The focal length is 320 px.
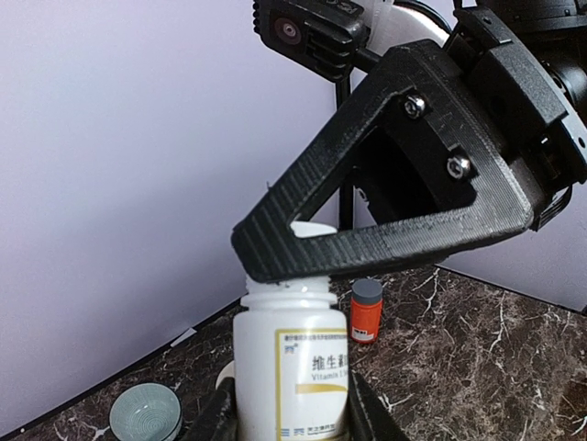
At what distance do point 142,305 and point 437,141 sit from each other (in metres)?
0.56

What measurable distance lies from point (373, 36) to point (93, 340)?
1.908ft

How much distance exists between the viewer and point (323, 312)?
80 mm

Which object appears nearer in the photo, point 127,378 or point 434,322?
point 127,378

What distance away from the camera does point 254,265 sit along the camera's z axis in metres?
0.08

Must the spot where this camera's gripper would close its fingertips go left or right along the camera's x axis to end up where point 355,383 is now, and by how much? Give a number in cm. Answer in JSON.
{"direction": "right", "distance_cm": 1.8}

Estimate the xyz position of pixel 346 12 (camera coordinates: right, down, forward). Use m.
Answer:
(0.025, -0.087, 0.110)

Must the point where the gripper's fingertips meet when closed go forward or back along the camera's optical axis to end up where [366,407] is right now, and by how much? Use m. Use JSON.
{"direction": "back", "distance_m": 0.022}

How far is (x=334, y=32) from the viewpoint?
114 millimetres

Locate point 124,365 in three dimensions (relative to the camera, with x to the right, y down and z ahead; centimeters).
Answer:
(-31.1, 27.4, 50.7)

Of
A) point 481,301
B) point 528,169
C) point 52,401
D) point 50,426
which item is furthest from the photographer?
point 481,301

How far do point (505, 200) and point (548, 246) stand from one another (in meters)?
0.72

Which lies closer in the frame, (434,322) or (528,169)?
(528,169)

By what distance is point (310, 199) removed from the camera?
0.08 metres

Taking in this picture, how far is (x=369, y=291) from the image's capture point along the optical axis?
489 mm

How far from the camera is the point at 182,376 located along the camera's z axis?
478mm

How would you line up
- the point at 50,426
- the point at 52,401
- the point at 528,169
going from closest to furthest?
the point at 528,169
the point at 50,426
the point at 52,401

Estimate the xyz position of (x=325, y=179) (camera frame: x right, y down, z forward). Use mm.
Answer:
(10, -11, 82)

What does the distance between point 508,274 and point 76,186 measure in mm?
907

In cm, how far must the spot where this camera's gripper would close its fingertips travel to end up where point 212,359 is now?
48.2

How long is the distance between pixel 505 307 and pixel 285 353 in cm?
66.8

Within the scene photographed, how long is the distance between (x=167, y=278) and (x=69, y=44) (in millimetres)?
432

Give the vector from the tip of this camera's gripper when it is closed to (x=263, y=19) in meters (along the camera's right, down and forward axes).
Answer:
(-0.013, -0.150, 0.036)

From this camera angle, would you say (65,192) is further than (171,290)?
No

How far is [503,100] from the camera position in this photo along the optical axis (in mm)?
70

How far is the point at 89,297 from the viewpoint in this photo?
44.2cm

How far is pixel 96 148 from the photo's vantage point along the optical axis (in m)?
0.41
